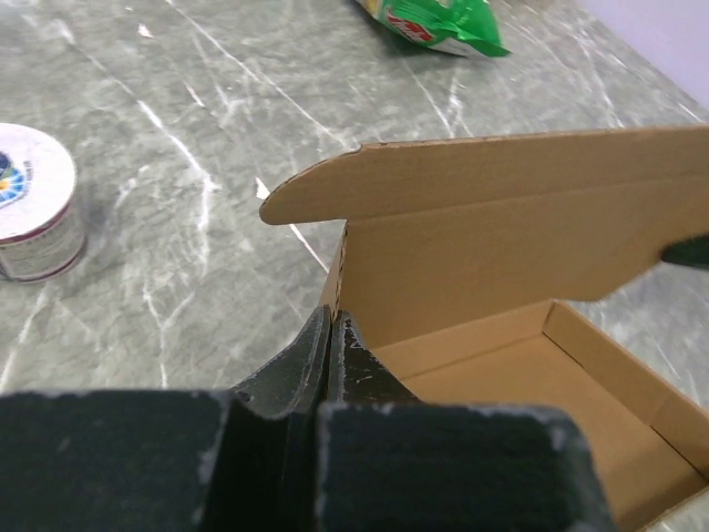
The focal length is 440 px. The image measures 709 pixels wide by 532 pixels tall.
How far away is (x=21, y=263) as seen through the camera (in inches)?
8.69

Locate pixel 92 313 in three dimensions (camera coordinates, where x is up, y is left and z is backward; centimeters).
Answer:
(-2.6, 15.2, -25.1)

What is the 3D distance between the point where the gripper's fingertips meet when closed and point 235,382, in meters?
0.130

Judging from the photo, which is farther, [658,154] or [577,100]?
[577,100]

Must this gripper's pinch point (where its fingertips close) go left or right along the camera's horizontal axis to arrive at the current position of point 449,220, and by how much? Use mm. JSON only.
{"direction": "right", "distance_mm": 43}

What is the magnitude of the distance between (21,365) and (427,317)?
222 mm

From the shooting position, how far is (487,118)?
0.438 m

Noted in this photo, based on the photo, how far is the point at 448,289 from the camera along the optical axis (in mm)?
227

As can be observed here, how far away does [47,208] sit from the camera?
208 millimetres

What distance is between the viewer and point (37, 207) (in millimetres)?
207

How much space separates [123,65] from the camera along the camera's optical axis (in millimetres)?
349

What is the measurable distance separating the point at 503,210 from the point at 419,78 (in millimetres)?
315

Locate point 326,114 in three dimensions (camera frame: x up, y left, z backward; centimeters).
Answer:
(13.5, 2.4, -38.1)

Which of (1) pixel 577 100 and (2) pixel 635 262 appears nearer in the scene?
(2) pixel 635 262

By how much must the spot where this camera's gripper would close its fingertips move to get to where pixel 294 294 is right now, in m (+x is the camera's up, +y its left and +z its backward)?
(0.001, 0.033, -0.140)

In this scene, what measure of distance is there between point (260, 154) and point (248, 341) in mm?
153

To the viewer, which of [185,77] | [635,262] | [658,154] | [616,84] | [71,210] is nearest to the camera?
[658,154]

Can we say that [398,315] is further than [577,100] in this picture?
No

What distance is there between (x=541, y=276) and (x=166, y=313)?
0.226m

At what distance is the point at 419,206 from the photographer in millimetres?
151

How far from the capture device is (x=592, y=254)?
0.246 meters

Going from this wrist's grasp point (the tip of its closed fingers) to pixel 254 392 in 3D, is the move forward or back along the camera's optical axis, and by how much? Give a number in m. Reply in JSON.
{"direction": "back", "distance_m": 0.071}

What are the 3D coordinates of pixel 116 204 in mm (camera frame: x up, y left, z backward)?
(43, 158, -288)

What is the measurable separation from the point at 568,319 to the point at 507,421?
0.966 feet

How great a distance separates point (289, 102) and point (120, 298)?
0.218 m

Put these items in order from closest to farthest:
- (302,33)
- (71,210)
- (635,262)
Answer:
(71,210) → (635,262) → (302,33)

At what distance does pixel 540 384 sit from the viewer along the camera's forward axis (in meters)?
0.281
